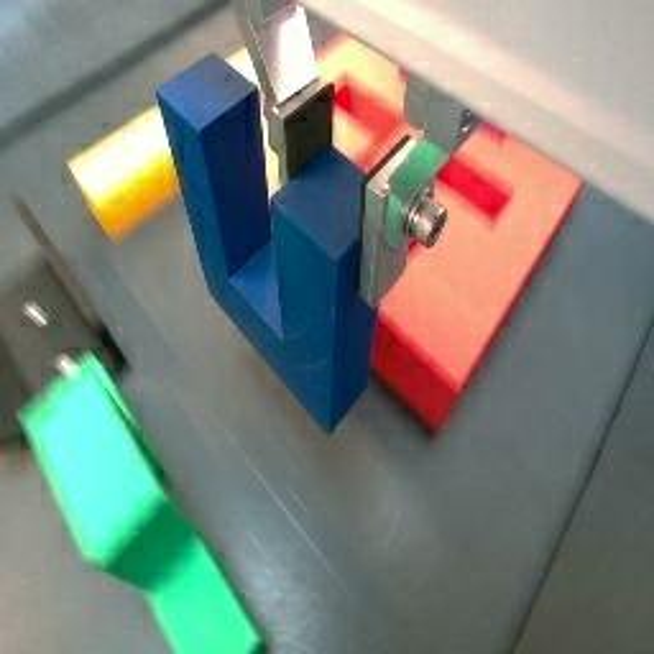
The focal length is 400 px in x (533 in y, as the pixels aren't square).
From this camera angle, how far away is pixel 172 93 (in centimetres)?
16.7

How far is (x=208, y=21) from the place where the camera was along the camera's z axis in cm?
49.2

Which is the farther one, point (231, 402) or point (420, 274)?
point (231, 402)

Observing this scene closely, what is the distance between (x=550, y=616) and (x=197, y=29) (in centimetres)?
54.9

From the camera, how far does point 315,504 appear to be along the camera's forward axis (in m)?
0.25

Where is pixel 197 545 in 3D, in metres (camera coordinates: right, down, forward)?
(-0.061, 0.083, 0.200)

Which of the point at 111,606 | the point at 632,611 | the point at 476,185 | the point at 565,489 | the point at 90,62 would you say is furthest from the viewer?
the point at 90,62

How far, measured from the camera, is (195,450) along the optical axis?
0.875 feet

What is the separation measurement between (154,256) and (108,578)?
0.19 meters

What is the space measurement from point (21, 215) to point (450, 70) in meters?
0.33

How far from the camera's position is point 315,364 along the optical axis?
0.582 ft

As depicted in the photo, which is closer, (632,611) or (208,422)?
(632,611)

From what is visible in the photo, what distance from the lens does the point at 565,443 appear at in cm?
26.8

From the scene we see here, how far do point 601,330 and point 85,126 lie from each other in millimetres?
498

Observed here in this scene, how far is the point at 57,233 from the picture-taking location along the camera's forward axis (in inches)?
13.69

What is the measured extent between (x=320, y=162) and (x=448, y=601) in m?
0.20

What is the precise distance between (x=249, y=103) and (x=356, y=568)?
0.20 m

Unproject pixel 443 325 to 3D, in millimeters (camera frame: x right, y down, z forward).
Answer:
(75, 0, 243)

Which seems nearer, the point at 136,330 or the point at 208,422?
the point at 208,422

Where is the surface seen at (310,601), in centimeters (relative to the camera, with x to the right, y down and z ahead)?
(-0.5, 12.0, 23.0)

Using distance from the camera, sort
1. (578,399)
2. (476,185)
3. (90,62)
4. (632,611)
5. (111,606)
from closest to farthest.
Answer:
(632,611) → (111,606) → (578,399) → (476,185) → (90,62)

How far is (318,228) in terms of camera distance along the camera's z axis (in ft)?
0.44

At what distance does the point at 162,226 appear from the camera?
351 mm
